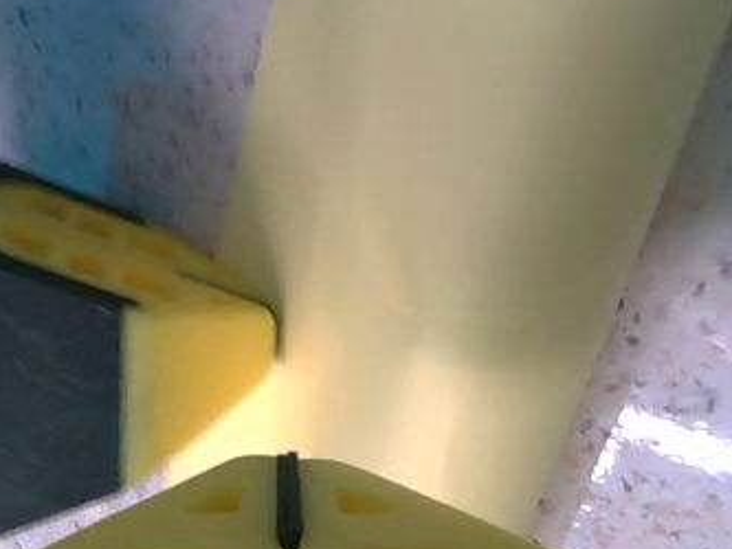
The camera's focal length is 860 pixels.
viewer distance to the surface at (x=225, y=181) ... 0.18 meters
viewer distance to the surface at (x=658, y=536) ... 0.14 meters
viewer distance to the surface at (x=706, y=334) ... 0.13 meters
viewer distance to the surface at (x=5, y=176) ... 0.17 meters
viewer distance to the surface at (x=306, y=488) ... 0.08 meters
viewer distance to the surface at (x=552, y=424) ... 0.15 meters
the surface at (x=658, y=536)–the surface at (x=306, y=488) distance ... 0.08 meters
